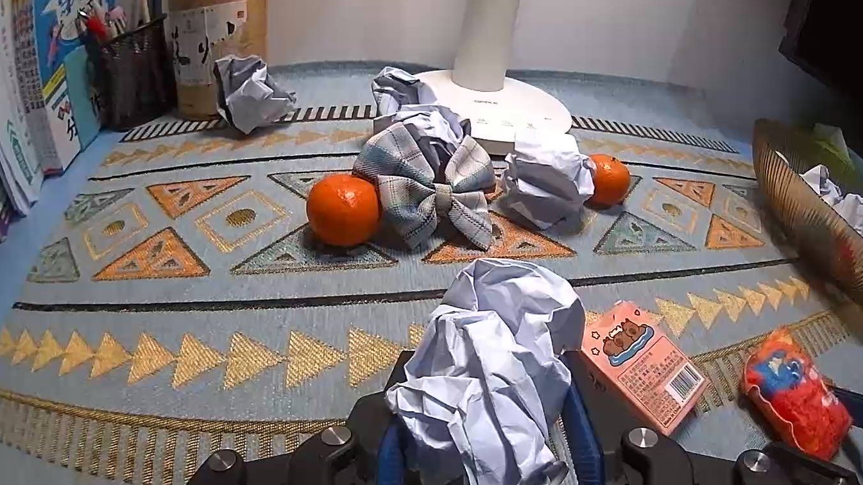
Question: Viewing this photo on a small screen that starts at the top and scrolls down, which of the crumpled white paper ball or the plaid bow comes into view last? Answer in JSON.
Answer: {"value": "the crumpled white paper ball"}

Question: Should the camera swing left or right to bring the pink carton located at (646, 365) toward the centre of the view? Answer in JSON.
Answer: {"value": "right"}

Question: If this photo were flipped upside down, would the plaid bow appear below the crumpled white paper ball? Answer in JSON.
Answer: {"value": "yes"}

